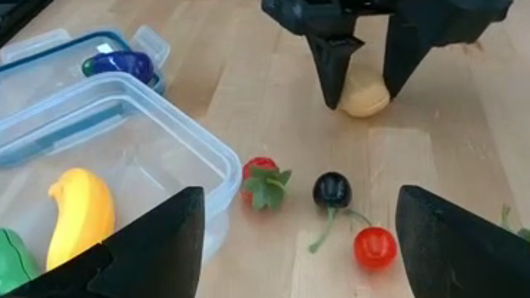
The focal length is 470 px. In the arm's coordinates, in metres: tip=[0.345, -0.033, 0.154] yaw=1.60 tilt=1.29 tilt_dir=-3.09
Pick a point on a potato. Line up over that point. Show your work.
Potato: at (367, 98)
Going straight down, the gripper lands: below the picture
Gap right in the picture ≈ 0.065 m
Gap up in the picture ≈ 0.230 m
Picture right, in the arm's axes = (cos(yaw), sin(yaw)) = (cos(1.60), sin(1.60)) = (-0.029, 1.000)
Picture up, in the arm's axes = (-sin(yaw), cos(yaw)) = (-1.000, -0.029)
Move = gap right × picture right + gap up × picture up = 0.065 × (-0.029, 1.000) + 0.230 × (-1.000, -0.029) = (-0.232, 0.058) m
Goal = tip + move = (0.345, -0.033) + (-0.232, 0.058) = (0.113, 0.025) m
Length of the move = √((-0.232)² + 0.058²) = 0.239 m
Lined up before moving (within 0.02 m)? 0.239 ≥ 0.02, so no
